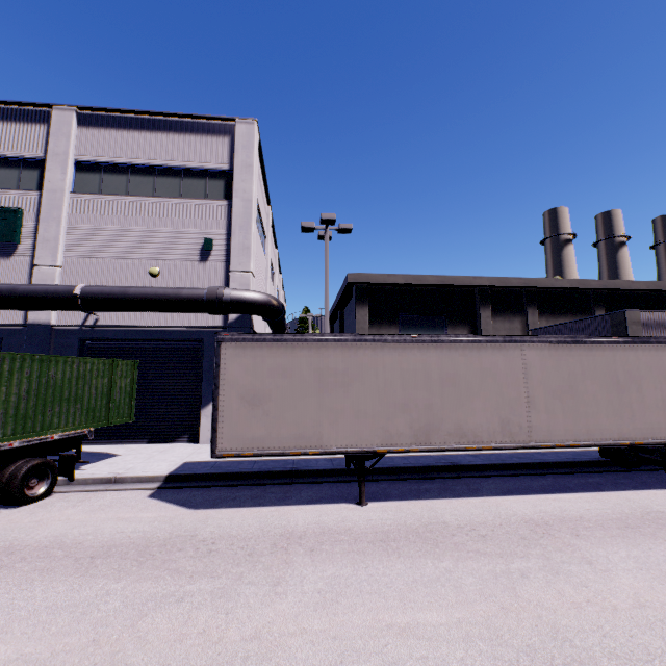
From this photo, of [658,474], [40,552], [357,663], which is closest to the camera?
[357,663]

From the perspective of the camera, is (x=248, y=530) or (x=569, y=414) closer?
(x=248, y=530)

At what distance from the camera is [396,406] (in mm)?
8078

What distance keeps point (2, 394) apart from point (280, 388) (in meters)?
6.55

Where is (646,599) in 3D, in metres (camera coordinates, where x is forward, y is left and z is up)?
(4.49, -4.23, -3.60)

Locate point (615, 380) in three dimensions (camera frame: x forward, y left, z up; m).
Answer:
(8.76, -7.43, -1.25)

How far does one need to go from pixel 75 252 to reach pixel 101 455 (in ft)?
28.6

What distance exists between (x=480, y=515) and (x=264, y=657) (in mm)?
5395

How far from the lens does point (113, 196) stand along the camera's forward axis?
48.9ft

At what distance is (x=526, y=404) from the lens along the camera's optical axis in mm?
8422

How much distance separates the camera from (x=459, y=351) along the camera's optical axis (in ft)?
27.6

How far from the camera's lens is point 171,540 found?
6.20 metres

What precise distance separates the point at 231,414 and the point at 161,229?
11.1m

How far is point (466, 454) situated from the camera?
11.9 metres

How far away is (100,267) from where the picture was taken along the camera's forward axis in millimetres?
14438

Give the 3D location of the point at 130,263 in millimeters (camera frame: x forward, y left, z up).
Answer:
(14586, 8866, 3031)

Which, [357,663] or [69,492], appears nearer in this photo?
[357,663]

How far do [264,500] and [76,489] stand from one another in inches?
204

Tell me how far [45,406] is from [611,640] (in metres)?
12.0

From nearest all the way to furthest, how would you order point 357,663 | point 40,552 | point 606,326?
point 357,663 → point 40,552 → point 606,326

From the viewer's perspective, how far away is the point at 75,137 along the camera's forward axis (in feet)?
49.3

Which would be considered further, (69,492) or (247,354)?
(69,492)

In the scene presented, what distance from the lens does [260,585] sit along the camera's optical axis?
484 centimetres
